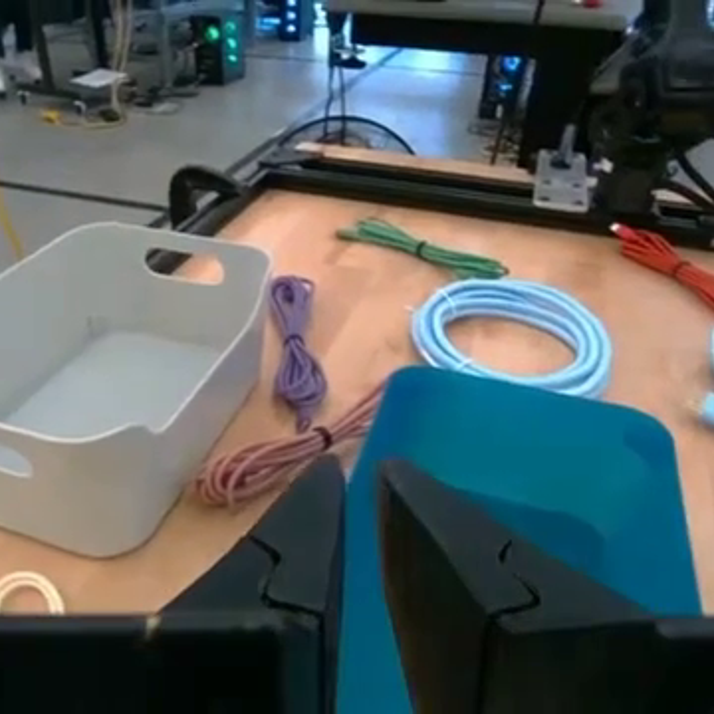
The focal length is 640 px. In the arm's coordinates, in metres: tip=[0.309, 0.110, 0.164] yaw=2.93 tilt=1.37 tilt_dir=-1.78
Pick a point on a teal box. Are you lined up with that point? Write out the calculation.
Teal box: pixel (548, 496)
Where the gripper would land if it went straight down: below the picture
Offset right in the picture ~ 0.120 m
Offset up in the picture ~ 0.161 m
Picture right, in the arm's axes = (cos(yaw), sin(yaw)) = (cos(2.93), sin(2.93)) = (-0.978, 0.210)
Picture up, in the arm's axes = (-sin(yaw), cos(yaw)) = (-0.210, -0.978)
Move = offset right * picture right + offset up * picture up = 0.120 * (-0.978, 0.210) + 0.161 * (-0.210, -0.978) = (-0.151, -0.132) m
Target = tip + move = (0.309, 0.110) + (-0.151, -0.132) = (0.158, -0.022) m
Length of the move = sqrt((-0.151)**2 + (-0.132)**2) = 0.201 m
Lined up (within 0.02 m)? 0.201 >= 0.02, so no
